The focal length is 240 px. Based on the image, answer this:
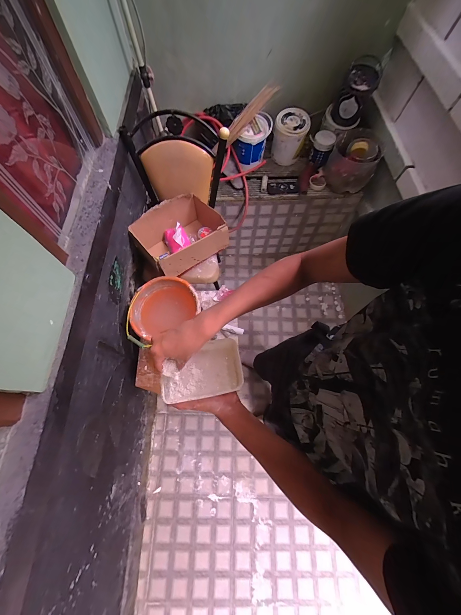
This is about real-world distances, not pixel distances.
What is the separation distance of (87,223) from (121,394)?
0.65 metres

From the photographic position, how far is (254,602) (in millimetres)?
1080

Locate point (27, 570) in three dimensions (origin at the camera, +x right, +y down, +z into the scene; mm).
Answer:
(-427, 554, 496)

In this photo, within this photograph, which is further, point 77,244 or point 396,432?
point 77,244

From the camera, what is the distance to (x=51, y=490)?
566mm

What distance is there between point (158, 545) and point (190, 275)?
132.9 cm

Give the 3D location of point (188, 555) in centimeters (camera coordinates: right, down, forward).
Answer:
(-20.5, 120.1, 114.2)

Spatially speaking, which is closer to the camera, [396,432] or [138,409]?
[396,432]

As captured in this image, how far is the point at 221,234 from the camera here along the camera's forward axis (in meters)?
1.06

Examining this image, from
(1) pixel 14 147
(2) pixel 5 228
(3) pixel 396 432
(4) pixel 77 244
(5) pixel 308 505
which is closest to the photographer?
(3) pixel 396 432

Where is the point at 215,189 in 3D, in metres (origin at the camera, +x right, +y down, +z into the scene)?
(-0.075, -0.585, 1.176)

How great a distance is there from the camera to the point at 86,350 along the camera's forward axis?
0.72 metres

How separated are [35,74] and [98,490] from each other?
121.0 centimetres

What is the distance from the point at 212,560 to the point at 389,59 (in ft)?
7.83

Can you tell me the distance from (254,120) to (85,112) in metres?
0.77

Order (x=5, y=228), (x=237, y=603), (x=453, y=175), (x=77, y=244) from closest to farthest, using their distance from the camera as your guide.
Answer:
(x=5, y=228), (x=77, y=244), (x=453, y=175), (x=237, y=603)

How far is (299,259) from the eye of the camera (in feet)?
1.43

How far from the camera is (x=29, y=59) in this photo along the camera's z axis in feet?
1.82

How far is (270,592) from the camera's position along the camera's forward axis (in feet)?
3.57

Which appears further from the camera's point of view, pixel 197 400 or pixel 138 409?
pixel 138 409

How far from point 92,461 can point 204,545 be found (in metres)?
0.85

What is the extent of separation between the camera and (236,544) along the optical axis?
3.803 feet

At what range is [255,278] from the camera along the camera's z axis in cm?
43.6
